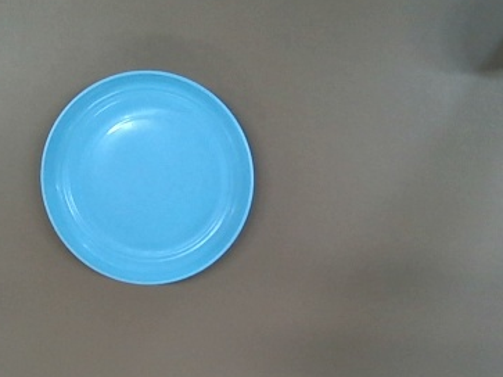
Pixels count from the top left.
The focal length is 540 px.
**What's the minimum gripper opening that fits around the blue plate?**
0.198 m.

